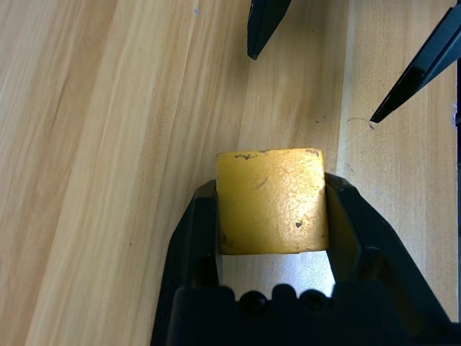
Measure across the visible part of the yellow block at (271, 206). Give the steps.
Actual size ≈ 3.8 cm
Endpoints: (268, 150), (275, 252)
Size in pixels = √((275 - 268)² + (252 - 150)²) = 102 px
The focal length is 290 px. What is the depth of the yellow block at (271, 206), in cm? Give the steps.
Depth = focal length × actual size / size in pixels = 290 × 3.8 / 102 = 10.8 cm
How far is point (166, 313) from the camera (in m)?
0.067
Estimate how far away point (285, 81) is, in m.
0.248
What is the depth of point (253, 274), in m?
0.215
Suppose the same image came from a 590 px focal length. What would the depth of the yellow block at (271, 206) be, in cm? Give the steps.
Depth = focal length × actual size / size in pixels = 590 × 3.8 / 102 = 22.0 cm
